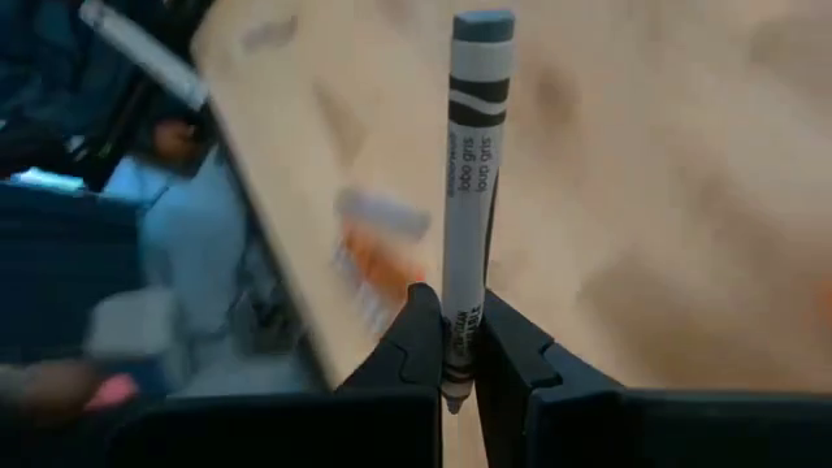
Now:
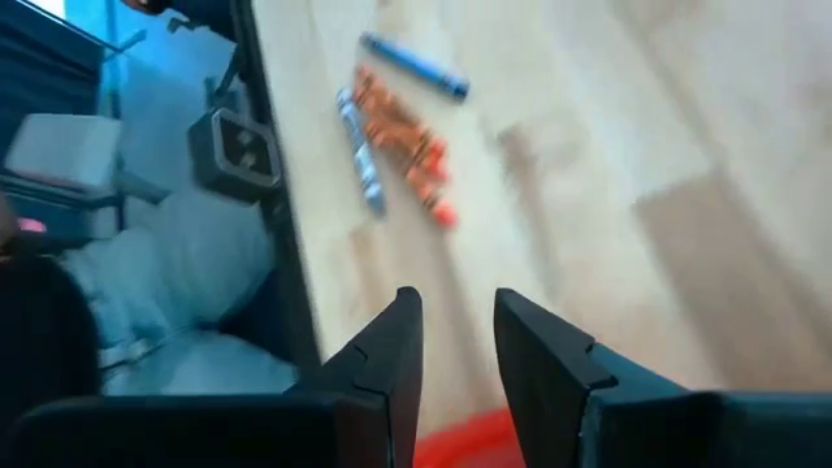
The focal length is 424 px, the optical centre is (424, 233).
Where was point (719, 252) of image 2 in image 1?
[652, 312]
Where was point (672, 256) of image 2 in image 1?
[618, 323]
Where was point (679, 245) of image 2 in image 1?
[620, 312]
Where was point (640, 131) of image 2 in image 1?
[565, 226]
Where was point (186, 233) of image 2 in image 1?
[246, 364]
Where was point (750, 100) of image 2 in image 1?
[637, 183]
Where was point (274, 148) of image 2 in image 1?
[297, 299]
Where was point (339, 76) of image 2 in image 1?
[331, 227]
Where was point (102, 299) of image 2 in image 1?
hidden
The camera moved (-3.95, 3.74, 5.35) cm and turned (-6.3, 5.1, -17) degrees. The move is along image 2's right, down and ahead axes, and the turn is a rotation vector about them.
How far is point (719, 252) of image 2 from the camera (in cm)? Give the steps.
Same point in image 1: (652, 312)
Lens distortion: small
Corrected for the turn = (652, 312) rotated by (6.3, -5.1, 17) degrees = (578, 317)
Shift in x = 578 - 719 = -141 px
Pixels from centre = 578 - 424 = 154 px
Depth = (focal length * move right - pixels from centre * move ahead) / shift = (424 * (-3.95) - 154 * 5.35) / (-141) = (-1674.8 - 823.9) / (-141) = -2498.7 / (-141) = 17.7 cm
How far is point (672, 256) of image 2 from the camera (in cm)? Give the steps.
Same point in image 1: (618, 323)
Lens distortion: small
Corrected for the turn = (618, 323) rotated by (6.3, -5.1, 17) degrees = (545, 318)
Shift in x = 545 - 672 = -127 px
Pixels from centre = 545 - 424 = 121 px
Depth = (focal length * move right - pixels from centre * move ahead) / shift = (424 * (-3.95) - 121 * 5.35) / (-127) = (-1674.8 - 647.35) / (-127) = -2322.15 / (-127) = 18.3 cm
